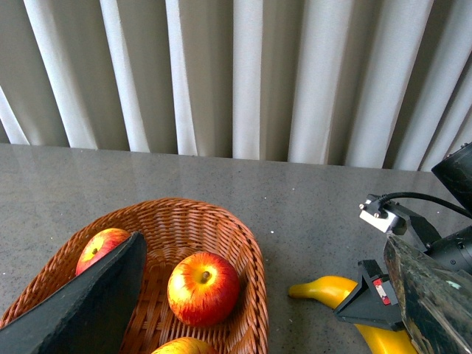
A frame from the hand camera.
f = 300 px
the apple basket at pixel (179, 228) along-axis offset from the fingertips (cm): 24.9
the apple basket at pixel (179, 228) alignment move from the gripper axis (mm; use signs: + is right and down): (-87, 197)
